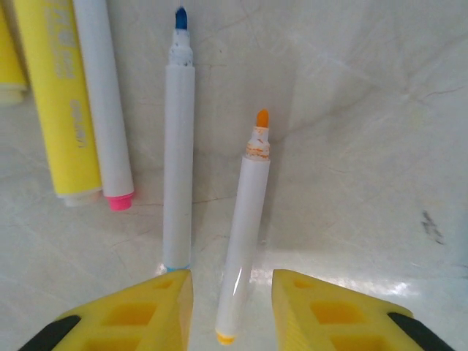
| gripper lateral delta to the blue pen at (178, 161) | left by 1.8cm |
| the orange pen at (245, 219) alignment move from the gripper axis | right by 0.4cm, up by 1.7cm |
| lateral and vertical gripper move to the pink-ended pen at (103, 103) | left by 4.0cm, up by 5.4cm |
| the yellow pen at (57, 103) left-right offset from the jaws | left by 5.2cm |
